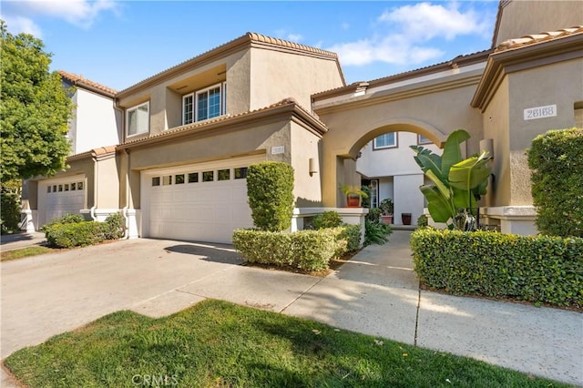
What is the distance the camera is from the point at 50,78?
29.1ft

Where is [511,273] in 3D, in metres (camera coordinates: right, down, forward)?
(3.57, 1.29, 4.19)

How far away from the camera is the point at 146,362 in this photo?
2.71m

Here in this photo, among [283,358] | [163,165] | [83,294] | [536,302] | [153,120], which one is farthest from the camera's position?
[153,120]

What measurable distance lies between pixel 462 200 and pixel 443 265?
6.68ft

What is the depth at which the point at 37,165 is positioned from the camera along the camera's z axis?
8781 mm

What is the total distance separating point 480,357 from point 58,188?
61.8ft

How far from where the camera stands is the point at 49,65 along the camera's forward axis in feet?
28.8

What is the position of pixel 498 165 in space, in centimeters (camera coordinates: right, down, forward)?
(490, -68, 609)

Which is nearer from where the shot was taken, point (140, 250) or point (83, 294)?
point (83, 294)

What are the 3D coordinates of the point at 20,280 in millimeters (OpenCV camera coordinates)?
(-6266, 1991, 5961)

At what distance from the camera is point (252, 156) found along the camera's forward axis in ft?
28.5

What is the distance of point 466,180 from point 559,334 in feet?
9.91

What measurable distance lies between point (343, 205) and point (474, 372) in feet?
25.4

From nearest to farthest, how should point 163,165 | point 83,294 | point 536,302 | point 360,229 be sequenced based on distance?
point 536,302, point 83,294, point 360,229, point 163,165

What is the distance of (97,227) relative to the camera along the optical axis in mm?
10305

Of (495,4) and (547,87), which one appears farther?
(495,4)

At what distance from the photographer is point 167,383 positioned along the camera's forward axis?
2.40 m

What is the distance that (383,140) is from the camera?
18828 millimetres

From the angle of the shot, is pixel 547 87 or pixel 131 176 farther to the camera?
pixel 131 176

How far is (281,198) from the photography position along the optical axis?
6.62 m

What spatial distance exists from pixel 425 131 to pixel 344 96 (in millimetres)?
3192

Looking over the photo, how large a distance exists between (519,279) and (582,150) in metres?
2.18
